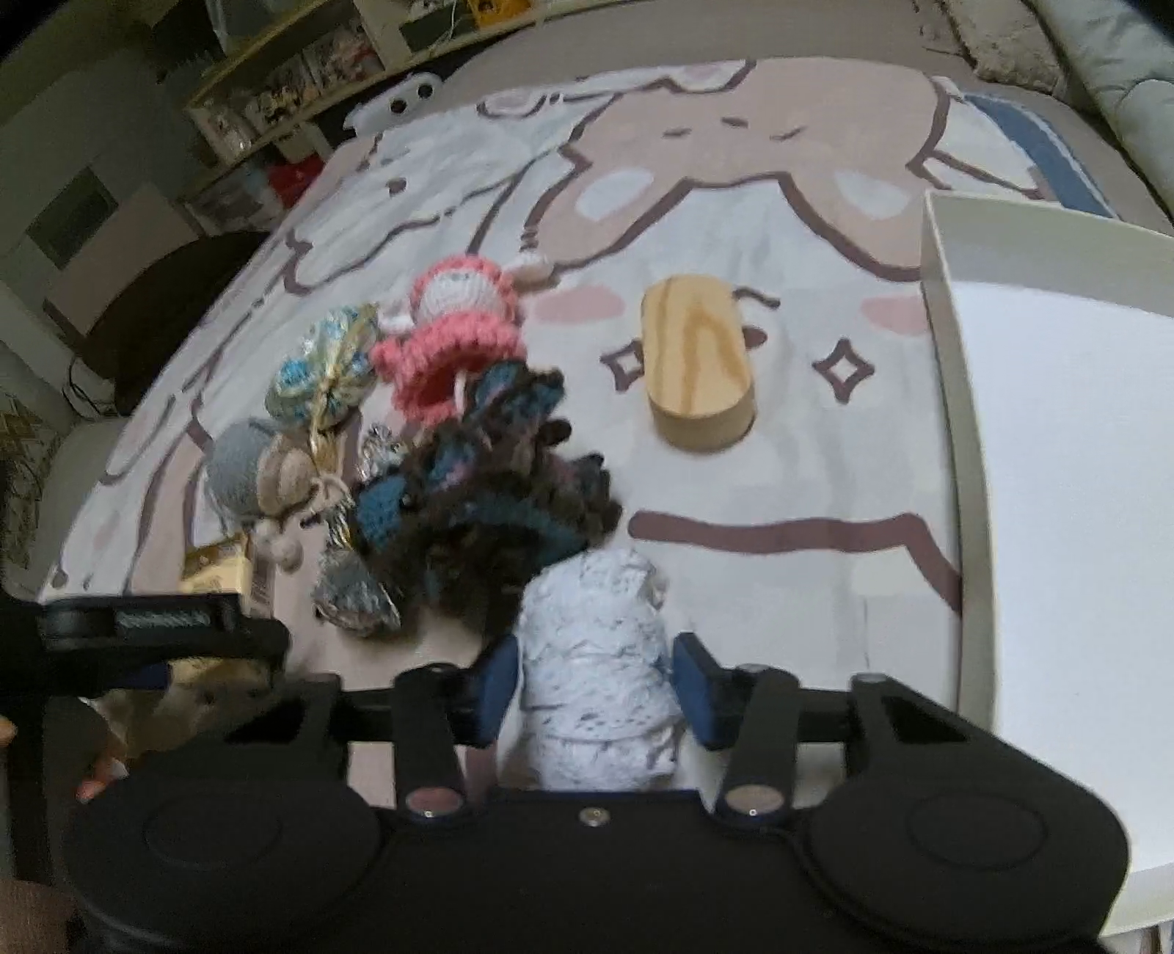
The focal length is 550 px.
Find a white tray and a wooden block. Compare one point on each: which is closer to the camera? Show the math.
White tray: at (1049, 306), depth ≈ 18.7 cm
Wooden block: at (698, 376), depth ≈ 21.5 cm
Depths: 18.7 < 21.5
Answer: white tray
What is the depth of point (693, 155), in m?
0.328
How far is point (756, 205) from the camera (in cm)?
28.5
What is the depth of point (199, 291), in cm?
87.3
